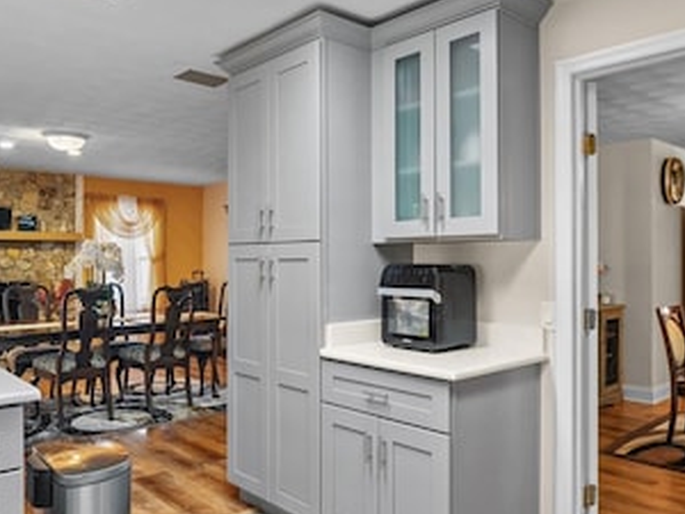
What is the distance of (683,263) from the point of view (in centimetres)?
617

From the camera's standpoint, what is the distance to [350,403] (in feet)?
8.51

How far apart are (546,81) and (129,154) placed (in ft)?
16.5

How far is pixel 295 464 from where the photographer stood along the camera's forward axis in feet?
9.37

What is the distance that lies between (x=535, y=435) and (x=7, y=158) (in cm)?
664

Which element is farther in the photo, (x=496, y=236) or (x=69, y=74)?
(x=69, y=74)

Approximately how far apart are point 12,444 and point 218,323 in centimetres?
475

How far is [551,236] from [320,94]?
1.19 m

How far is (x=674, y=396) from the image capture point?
13.9 feet

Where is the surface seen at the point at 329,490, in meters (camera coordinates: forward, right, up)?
(2.67, -0.05, -1.01)

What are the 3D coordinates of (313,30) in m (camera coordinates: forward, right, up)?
(2.83, -0.13, 1.01)

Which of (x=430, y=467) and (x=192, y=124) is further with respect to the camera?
(x=192, y=124)

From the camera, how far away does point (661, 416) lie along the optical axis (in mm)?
5092

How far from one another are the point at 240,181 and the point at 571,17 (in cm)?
173

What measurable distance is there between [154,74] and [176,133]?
1.76 metres

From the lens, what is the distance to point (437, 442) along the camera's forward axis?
2.24 meters

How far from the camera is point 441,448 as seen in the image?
223cm

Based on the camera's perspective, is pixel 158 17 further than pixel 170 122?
No

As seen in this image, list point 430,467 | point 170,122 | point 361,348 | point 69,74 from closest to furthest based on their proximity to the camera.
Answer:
1. point 430,467
2. point 361,348
3. point 69,74
4. point 170,122

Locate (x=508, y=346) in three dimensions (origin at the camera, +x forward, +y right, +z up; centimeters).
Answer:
(279, 74, -41)

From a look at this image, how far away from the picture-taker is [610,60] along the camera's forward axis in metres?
2.47

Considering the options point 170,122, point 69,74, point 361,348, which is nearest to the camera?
point 361,348

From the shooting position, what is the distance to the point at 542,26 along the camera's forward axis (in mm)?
2706
